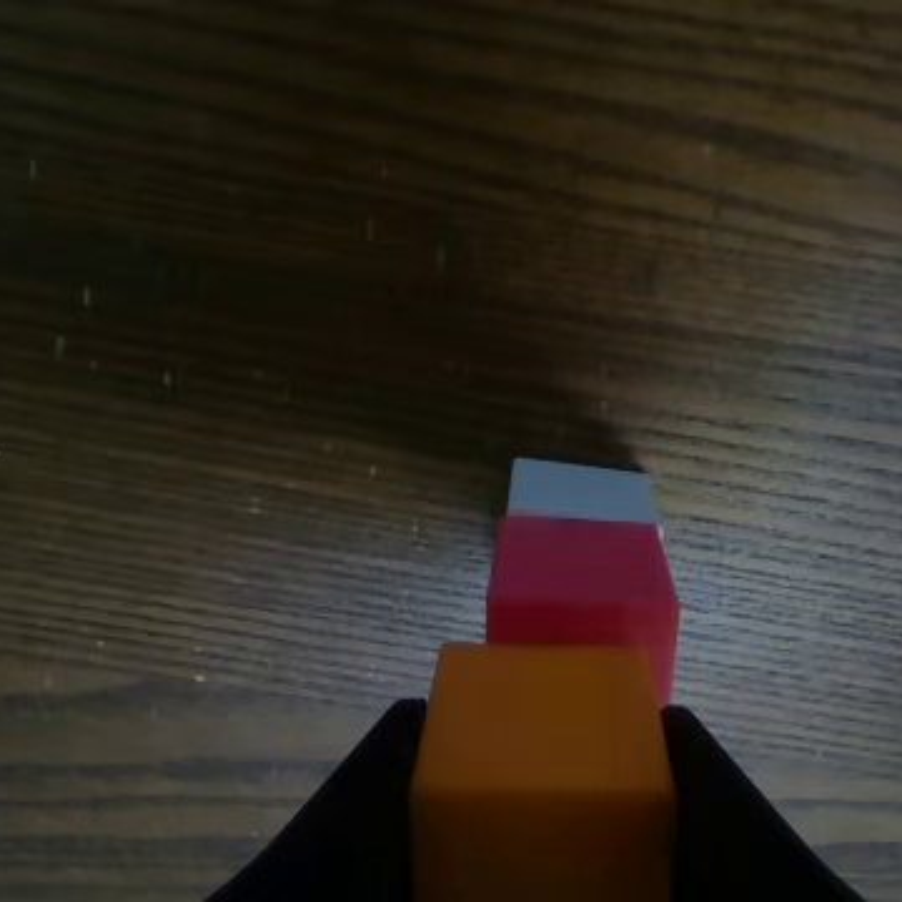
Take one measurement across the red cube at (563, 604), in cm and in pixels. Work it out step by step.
Actual size ≈ 2.5 cm
Opposite edges: (490, 598), (677, 615)
Apparent size = √((677 − 490)² + (615 − 598)²) = 188 px
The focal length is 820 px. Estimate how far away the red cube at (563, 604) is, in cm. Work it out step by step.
Depth = focal length × actual size / apparent size = 820 × 2.5 / 188 = 10.9 cm
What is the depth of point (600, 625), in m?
0.108
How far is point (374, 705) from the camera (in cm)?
17.2
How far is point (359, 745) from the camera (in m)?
0.084
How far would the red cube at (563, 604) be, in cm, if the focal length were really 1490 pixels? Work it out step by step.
Depth = focal length × actual size / apparent size = 1490 × 2.5 / 188 = 19.8 cm
